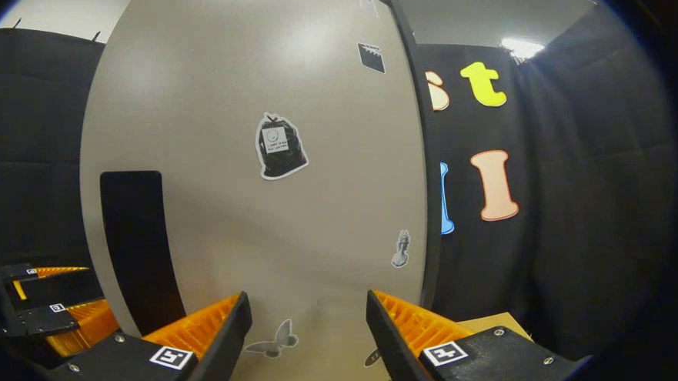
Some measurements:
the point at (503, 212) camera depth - 772mm.
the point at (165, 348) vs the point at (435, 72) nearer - The point at (165, 348).
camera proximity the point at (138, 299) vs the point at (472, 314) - The point at (138, 299).
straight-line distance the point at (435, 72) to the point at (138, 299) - 1206mm.
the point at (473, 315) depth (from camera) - 717mm.
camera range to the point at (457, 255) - 776mm.
